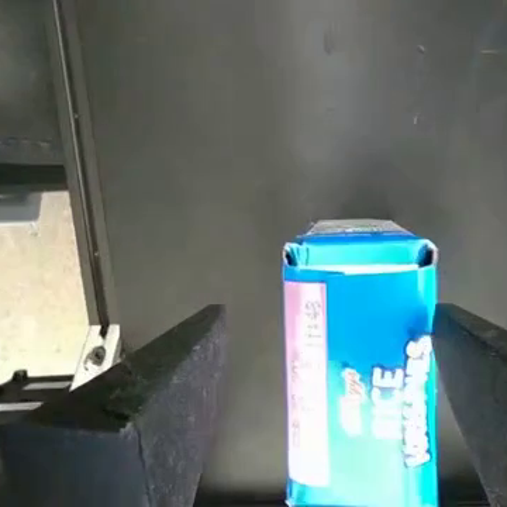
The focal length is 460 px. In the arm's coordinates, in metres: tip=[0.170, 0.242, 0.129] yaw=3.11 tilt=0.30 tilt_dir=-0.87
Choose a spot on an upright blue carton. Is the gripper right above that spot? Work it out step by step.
Upright blue carton: at (359, 366)
Going straight down, the gripper lands at: (344, 325)
Offset right in the image: about 0.004 m
Offset up in the image: about -0.010 m
Image right, in the arm's axes = (cos(yaw), sin(yaw)) = (cos(3.11), sin(3.11)) = (-1.000, 0.032)
Image up, in the arm's axes = (-sin(yaw), cos(yaw)) = (-0.032, -1.000)
Move = offset right * image right + offset up * image up = 0.004 * (-1.000, 0.032) + (-0.010) * (-0.032, -1.000) = (-0.004, 0.010) m
Goal = tip + move = (0.170, 0.242) + (-0.004, 0.010) = (0.166, 0.252) m
Length of the move = sqrt((-0.004)^2 + 0.010^2) = 0.011 m
Lined up (within 0.02 m)? 0.011 < 0.02, so yes
